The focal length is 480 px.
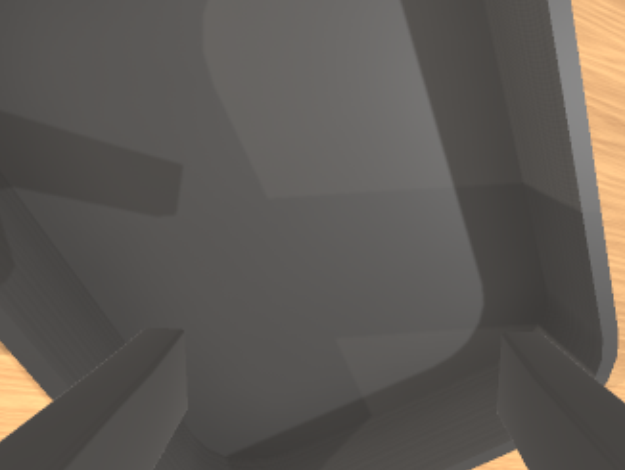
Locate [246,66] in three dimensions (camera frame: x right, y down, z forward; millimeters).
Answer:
(-24, -62, 177)

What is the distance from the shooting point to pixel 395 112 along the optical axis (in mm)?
190

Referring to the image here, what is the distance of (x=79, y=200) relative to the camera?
19.2 centimetres

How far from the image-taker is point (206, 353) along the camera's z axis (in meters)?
0.23

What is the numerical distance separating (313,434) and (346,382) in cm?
3.6

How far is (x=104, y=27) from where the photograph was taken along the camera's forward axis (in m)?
0.17

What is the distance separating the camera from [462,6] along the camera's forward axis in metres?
0.17

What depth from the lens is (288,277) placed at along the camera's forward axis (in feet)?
0.71

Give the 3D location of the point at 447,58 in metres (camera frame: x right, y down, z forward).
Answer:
(0.054, -0.070, 0.183)

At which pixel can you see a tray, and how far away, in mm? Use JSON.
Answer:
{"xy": [246, 141], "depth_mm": 188}

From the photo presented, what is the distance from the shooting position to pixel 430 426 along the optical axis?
0.24 m

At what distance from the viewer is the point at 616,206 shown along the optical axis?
0.23 m

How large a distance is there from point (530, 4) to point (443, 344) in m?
0.16
